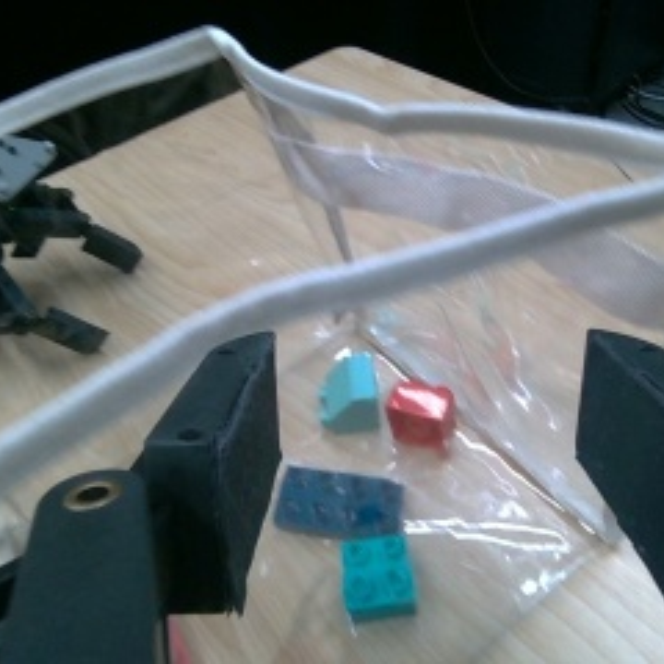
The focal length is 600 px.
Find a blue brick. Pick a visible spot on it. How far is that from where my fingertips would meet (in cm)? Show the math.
Where the fingertips would meet: at (425, 367), depth: about 11.2 cm
Blue brick: at (377, 563), depth: about 27.2 cm
Forward = object depth - fingertip depth = 27.2 - 11.2 = 16.0 cm
Right of the fingertips: about -0.9 cm
Down from the fingertips: about 9.8 cm
Total distance = sqrt(forward^2 + right^2 + down^2) = sqrt(16.0^2 + (-0.9)^2 + 9.8^2) = 18.8 cm
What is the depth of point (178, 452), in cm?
6.7
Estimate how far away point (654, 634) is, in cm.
26.3
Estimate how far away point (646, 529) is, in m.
0.08
